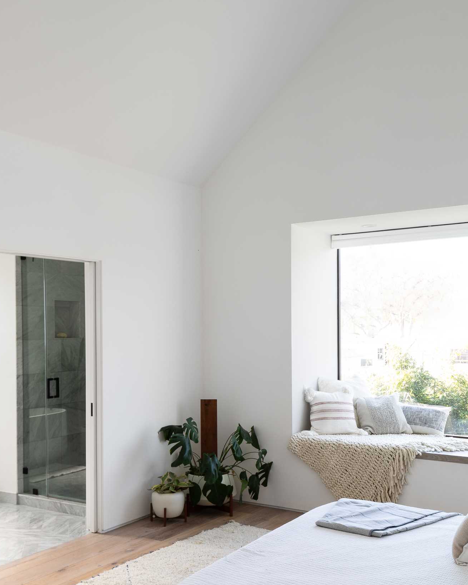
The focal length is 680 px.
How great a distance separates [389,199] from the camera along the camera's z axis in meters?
4.73

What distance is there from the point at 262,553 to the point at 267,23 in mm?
3316

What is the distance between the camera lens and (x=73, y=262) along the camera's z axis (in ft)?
15.8

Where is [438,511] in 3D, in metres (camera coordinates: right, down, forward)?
(1.25, 1.33, 4.13)

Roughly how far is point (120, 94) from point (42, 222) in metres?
0.91

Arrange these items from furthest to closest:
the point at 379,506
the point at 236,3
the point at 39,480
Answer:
the point at 39,480 > the point at 236,3 > the point at 379,506

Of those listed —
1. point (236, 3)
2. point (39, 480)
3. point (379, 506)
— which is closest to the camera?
point (379, 506)

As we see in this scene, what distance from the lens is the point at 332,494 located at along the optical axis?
4833 mm

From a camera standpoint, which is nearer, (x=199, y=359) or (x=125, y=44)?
(x=125, y=44)

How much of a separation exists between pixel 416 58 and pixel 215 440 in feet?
9.88

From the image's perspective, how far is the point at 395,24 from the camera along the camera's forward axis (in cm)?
476

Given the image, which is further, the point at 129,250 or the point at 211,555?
the point at 129,250

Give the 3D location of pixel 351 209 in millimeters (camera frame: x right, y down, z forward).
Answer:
(823, -576, 4872)

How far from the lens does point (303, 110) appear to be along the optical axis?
16.8 feet

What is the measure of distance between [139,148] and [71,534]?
2649 millimetres

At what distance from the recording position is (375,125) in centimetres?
480

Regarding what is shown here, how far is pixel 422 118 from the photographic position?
462 centimetres

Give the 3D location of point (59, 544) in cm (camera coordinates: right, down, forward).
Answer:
(-111, 160, 423)

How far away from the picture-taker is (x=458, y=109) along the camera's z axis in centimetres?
449

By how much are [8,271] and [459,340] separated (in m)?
3.52

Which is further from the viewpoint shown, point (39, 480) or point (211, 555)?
point (39, 480)

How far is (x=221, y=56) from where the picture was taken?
4529 millimetres

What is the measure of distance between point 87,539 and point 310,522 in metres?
1.77
